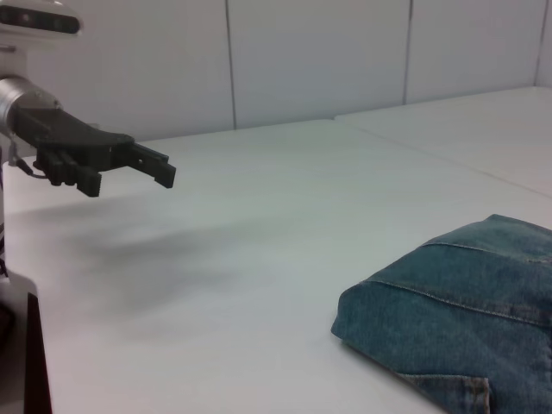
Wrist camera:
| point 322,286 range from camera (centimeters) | 45 |
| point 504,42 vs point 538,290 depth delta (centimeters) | 83 |
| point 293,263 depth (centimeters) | 49 |
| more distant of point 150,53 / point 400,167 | point 150,53 |
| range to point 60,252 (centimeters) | 53 |
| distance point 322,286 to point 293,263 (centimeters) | 5 |
